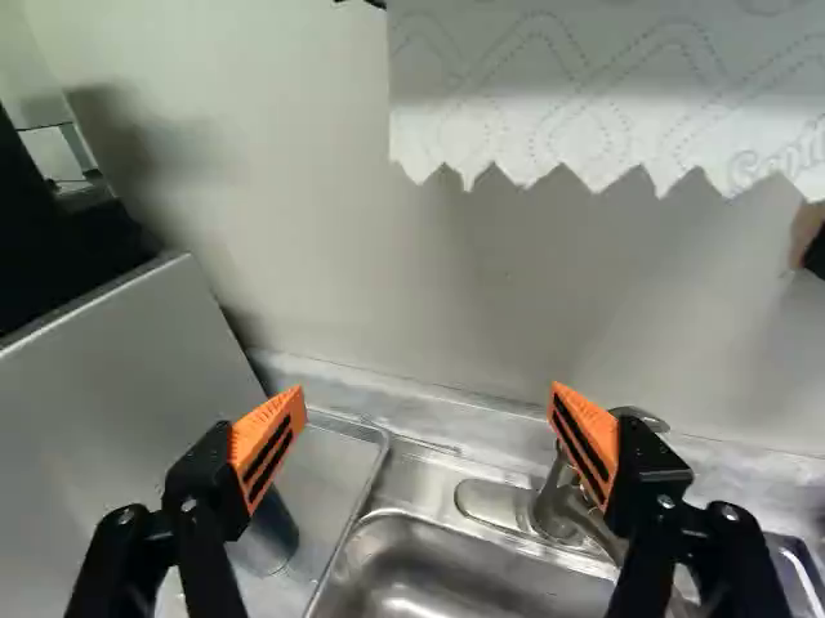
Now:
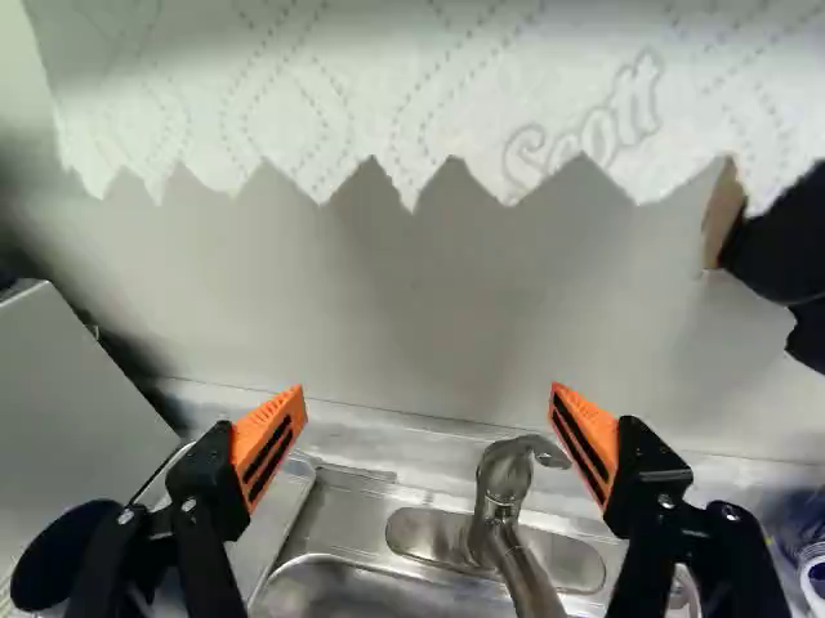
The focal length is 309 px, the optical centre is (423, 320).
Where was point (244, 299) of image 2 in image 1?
[347, 280]
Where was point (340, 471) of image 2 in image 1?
[410, 442]
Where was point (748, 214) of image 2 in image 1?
out of view
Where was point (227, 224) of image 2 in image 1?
[348, 214]
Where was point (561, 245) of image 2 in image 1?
[654, 242]
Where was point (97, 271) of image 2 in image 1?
[219, 250]
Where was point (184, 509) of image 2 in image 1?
on the gripper
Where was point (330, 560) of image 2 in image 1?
[405, 517]
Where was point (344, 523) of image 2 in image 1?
[416, 487]
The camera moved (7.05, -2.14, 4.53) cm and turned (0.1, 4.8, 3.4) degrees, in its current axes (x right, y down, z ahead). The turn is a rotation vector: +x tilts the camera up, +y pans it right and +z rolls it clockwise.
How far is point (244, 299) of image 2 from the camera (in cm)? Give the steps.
Match in image 1: (347, 280)
Lens distortion: small
Corrected for the turn = (347, 280) rotated by (-0.1, -4.8, -3.4) degrees = (317, 285)
Shift in x = 317 - 244 = 73 px
Pixels from centre = 317 - 423 = -106 px
Depth = (focal length * move right - pixels from centre * move ahead) / shift = (309 * 7.05 - (-106) * 4.53) / 73 = (2178.45 - (-480.18)) / 73 = 2658.63 / 73 = 36.4 cm
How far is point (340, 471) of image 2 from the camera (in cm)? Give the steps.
Match in image 1: (410, 442)
Lens distortion: small
Corrected for the turn = (410, 442) rotated by (-0.1, -4.8, -3.4) degrees = (391, 445)
Shift in x = 391 - 340 = 51 px
Pixels from centre = 391 - 423 = -32 px
Depth = (focal length * move right - pixels from centre * move ahead) / shift = (309 * 7.05 - (-32) * 4.53) / 51 = (2178.45 - (-144.96)) / 51 = 2323.41 / 51 = 45.6 cm
